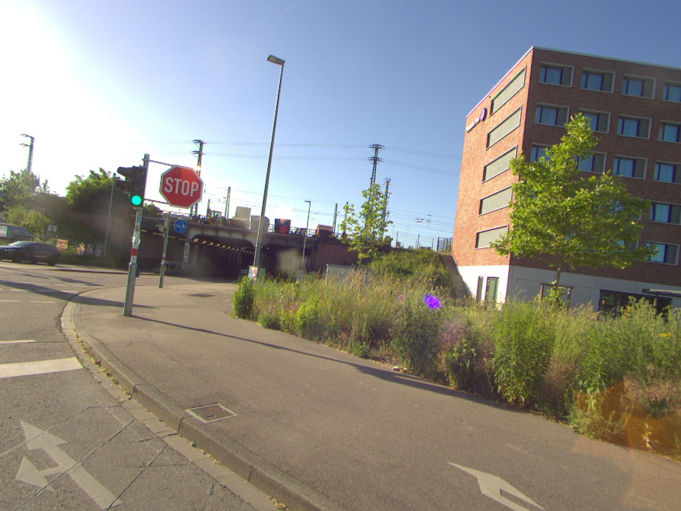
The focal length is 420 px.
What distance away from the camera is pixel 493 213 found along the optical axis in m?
36.1

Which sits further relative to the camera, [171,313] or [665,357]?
[171,313]

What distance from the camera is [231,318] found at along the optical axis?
10.00 meters

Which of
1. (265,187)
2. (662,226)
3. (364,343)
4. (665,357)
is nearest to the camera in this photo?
(665,357)

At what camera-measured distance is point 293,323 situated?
28.1ft

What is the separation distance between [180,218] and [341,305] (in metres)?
12.8

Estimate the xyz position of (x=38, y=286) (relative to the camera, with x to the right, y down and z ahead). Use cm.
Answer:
(-974, 97, 1351)

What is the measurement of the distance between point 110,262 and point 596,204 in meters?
43.7

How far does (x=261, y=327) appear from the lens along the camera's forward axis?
29.8ft

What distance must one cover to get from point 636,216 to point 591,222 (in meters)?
1.18

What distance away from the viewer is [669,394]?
5.15 meters

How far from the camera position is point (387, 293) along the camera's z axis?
865 centimetres

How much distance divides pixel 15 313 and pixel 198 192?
4.12m

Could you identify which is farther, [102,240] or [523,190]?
[102,240]

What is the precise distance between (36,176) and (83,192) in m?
25.2

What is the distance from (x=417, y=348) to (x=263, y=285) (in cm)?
720

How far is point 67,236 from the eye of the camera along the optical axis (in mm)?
42869

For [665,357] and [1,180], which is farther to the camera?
[1,180]

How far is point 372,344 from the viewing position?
769cm

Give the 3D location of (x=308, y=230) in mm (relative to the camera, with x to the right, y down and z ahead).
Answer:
(-3600, -2745, 47331)

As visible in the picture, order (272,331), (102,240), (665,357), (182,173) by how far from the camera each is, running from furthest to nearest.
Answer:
(102,240)
(182,173)
(272,331)
(665,357)

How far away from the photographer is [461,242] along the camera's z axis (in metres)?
43.7

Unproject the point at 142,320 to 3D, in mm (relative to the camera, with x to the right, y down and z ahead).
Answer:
(-4105, 1298, 8673)
